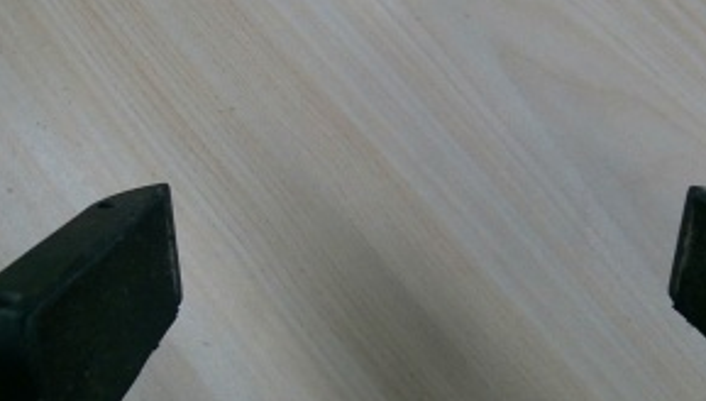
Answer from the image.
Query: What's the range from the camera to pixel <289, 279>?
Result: about 0.157 m
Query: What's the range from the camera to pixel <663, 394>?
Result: about 0.150 m
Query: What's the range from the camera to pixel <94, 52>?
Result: about 0.170 m
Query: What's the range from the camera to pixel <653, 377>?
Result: about 0.151 m
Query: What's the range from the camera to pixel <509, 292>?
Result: about 0.156 m
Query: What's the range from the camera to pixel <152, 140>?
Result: about 0.165 m
